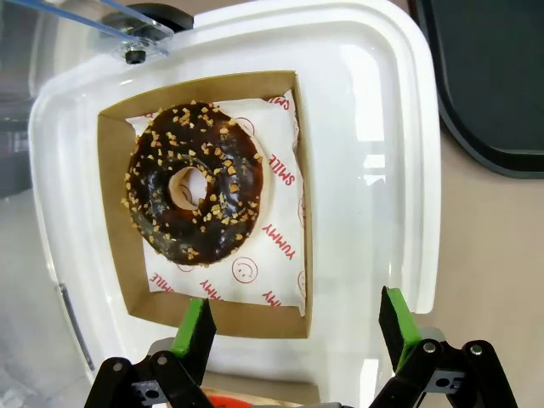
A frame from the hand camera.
The depth gap between pixel 416,222 and the farther pixel 183,270 is 0.061 metres.
The depth gap between pixel 140,169 and the farther pixel 21,265 is 0.036 metres.
The depth gap between pixel 167,220 and the farther pixel 42,327 is 0.046 metres.
A straight line from pixel 140,169 to pixel 167,220 would be 0.034 metres long.
The z-distance from the camera to pixel 328,134 is 0.163 metres.
